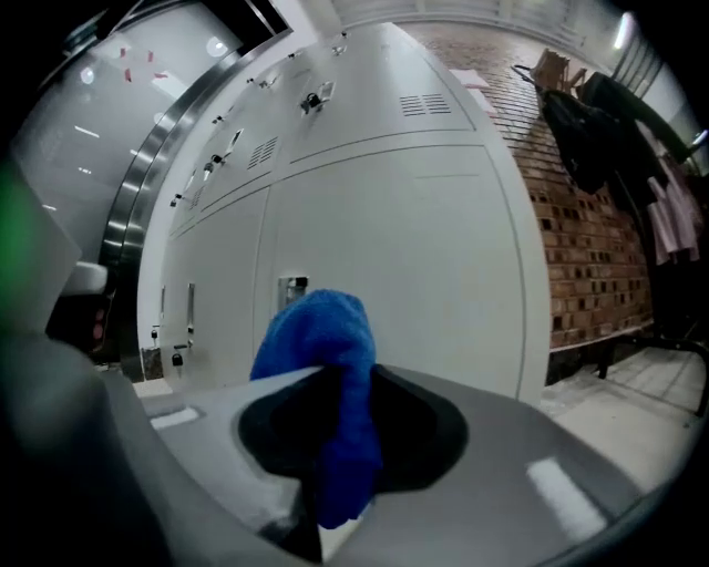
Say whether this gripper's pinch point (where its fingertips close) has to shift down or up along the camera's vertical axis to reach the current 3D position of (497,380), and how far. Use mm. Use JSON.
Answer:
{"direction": "down", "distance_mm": 31}

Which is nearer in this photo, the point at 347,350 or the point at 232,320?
the point at 347,350

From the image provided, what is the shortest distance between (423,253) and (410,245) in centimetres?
1.4

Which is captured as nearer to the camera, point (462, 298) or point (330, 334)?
point (330, 334)

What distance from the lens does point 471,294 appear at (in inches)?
4.87

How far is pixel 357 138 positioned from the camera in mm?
183

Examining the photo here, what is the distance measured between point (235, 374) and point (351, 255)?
24.5 centimetres

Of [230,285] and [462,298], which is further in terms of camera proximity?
[230,285]

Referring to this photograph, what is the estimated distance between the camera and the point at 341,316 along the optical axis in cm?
10.1

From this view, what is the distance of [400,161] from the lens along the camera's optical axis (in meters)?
0.159

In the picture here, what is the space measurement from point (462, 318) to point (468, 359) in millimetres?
36

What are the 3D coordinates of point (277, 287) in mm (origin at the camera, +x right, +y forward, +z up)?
(-93, 188, -6)

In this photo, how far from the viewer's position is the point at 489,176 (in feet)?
0.415

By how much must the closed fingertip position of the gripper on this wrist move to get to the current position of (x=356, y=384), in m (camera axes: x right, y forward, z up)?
(0.007, -0.014, -0.010)

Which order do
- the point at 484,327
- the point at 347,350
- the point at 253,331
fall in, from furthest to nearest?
1. the point at 253,331
2. the point at 484,327
3. the point at 347,350

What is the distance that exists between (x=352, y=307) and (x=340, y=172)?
0.169 metres

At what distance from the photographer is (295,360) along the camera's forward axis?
0.314 feet

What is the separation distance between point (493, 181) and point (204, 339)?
480 mm

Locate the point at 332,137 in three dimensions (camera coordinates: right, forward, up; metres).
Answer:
(-0.033, 0.197, 0.209)

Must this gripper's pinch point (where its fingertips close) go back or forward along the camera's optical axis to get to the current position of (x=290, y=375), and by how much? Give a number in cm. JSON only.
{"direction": "back", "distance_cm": 2.6}

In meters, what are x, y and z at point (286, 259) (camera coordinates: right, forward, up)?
(-0.082, 0.189, 0.027)

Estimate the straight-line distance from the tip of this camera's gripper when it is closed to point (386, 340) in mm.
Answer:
49

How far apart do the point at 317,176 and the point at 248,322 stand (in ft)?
0.698

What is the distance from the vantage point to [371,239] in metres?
0.158

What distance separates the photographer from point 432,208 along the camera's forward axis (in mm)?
143

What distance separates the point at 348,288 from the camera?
0.524 feet

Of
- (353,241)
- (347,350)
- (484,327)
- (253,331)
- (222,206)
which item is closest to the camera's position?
(347,350)
